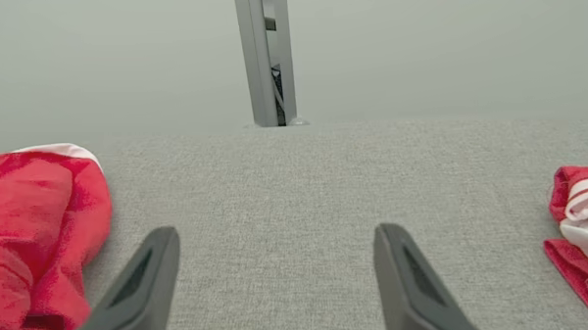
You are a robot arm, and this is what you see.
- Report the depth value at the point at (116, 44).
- 68.1 cm.
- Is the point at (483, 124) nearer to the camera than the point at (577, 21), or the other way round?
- The point at (483, 124).
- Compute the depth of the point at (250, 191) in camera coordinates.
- 32.2 cm.
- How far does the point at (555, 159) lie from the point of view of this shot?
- 34.0 cm.
